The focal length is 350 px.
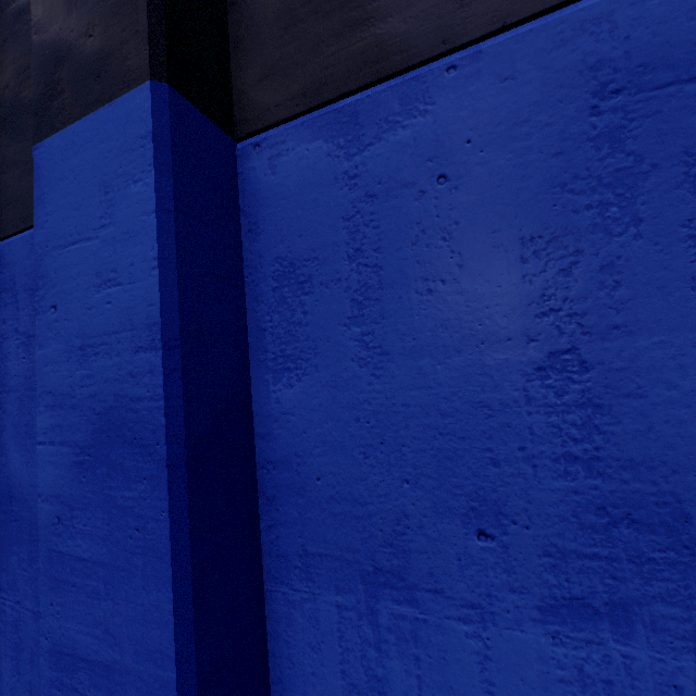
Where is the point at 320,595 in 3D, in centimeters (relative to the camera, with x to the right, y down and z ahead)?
(-13, 119, 167)

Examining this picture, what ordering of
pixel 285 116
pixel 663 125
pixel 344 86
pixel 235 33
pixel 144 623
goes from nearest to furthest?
pixel 663 125 < pixel 144 623 < pixel 344 86 < pixel 285 116 < pixel 235 33

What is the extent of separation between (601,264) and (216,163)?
183 cm

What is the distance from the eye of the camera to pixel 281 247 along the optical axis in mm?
1841

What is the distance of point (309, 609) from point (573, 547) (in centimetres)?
122

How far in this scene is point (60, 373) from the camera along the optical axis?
1.71 meters

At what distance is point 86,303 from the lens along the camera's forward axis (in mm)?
1655

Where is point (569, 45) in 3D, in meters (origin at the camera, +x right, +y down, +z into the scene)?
(0.87, -1.19, 1.36)

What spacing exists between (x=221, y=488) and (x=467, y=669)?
49.9 inches

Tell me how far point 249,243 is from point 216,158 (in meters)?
0.45

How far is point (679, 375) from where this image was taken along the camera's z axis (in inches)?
47.0

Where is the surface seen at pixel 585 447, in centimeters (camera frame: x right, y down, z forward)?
(88, 37, 129)

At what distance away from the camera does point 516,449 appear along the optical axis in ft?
4.51

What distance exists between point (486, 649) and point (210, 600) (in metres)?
1.15

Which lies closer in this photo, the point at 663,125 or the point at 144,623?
the point at 663,125

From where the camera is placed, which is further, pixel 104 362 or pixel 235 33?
pixel 235 33

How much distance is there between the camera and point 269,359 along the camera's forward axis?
6.04 ft

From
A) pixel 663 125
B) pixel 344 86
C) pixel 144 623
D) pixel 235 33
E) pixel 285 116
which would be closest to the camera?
pixel 663 125

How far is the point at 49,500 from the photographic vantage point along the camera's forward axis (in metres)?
1.70

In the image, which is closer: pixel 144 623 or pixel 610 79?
pixel 610 79

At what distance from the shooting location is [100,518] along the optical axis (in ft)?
5.10

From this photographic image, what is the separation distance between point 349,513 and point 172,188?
66.0 inches

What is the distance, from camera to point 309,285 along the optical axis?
177cm
